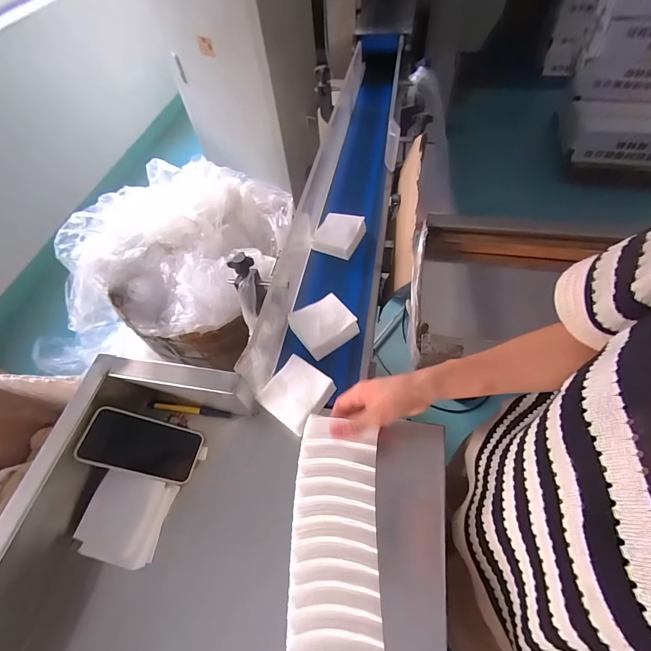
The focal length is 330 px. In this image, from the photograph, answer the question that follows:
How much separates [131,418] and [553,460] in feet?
1.694

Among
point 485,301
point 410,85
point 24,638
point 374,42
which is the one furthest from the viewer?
point 374,42

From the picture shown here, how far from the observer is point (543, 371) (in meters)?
0.371

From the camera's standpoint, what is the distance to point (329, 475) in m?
0.401

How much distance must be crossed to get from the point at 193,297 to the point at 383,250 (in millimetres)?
493

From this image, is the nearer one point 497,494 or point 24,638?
point 497,494

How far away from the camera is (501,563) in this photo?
0.354m

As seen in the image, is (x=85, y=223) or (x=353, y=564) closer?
(x=353, y=564)

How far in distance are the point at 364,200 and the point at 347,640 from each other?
1367 mm

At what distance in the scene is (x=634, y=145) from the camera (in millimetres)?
1995

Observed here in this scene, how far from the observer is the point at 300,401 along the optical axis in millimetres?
512

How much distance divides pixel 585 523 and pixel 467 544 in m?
0.231

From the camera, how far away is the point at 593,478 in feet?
0.737

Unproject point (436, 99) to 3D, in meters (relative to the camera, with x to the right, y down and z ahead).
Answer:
(0.373, -0.758, 1.117)

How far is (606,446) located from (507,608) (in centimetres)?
26.9

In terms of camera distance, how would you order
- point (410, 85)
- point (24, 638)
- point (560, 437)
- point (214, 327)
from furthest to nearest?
point (410, 85)
point (214, 327)
point (24, 638)
point (560, 437)

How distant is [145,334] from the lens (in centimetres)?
91.7

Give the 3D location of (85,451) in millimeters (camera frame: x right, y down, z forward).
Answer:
(-321, 169, 446)

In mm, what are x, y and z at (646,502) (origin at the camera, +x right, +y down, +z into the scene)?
(188, 104, 195)

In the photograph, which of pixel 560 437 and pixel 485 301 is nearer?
pixel 560 437

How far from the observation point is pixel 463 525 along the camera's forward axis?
0.423 meters

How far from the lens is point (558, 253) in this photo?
60.6 cm

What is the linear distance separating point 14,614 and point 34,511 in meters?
0.109
